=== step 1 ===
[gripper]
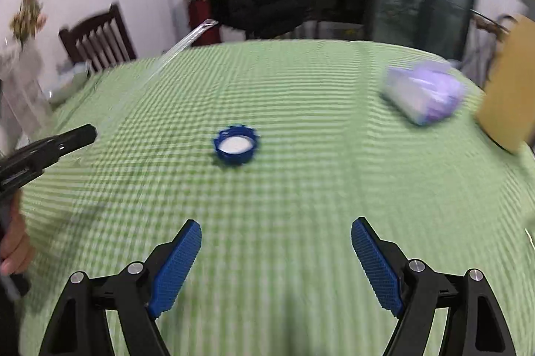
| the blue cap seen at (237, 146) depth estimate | 26.2 cm |
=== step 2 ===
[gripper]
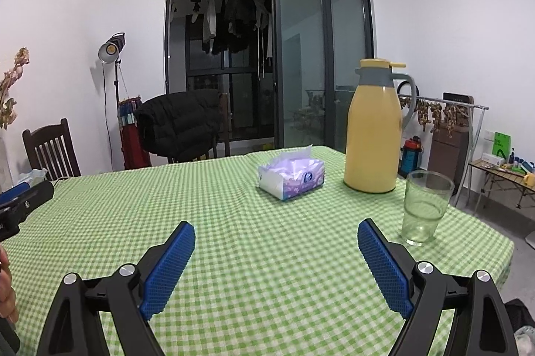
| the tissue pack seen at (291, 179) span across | 10.4 cm |
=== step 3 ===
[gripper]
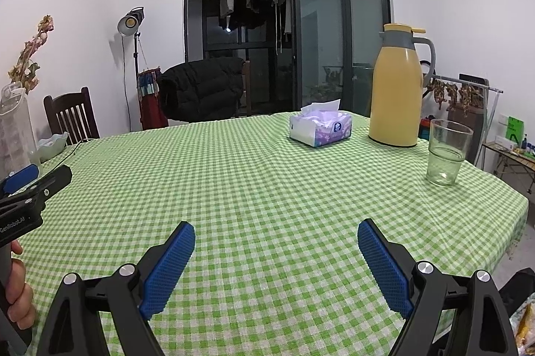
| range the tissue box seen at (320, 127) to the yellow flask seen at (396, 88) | 20.9 cm |
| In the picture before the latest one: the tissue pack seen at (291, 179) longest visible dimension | 16.0 cm |
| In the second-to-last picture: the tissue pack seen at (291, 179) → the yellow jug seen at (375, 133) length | 20.5 cm |
